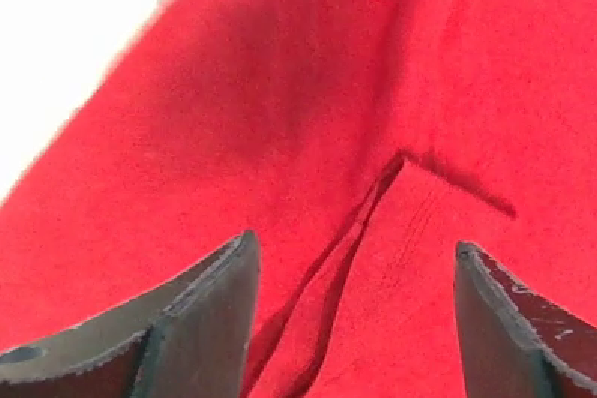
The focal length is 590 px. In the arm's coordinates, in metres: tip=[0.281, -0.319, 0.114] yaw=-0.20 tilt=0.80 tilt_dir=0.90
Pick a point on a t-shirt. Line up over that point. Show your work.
T-shirt: pixel (506, 35)
Where the gripper would land: (268, 188)
Error right in the picture: about 0.108 m
Error up in the picture: about 0.062 m
Picture right, in the arm's axes = (cos(yaw), sin(yaw)) = (cos(-0.20), sin(-0.20)) = (0.980, -0.199)
Picture up, in the arm's axes = (-sin(yaw), cos(yaw)) = (0.199, 0.980)
Move = error right * picture right + error up * picture up = 0.108 * (0.980, -0.199) + 0.062 * (0.199, 0.980) = (0.118, 0.039) m
New position = tip + move = (0.281, -0.319) + (0.118, 0.039) = (0.399, -0.280) m
Distance to move = sqrt(0.118^2 + 0.039^2) = 0.124 m
Lined up before moving (within 0.02 m)? 0.124 >= 0.02, so no
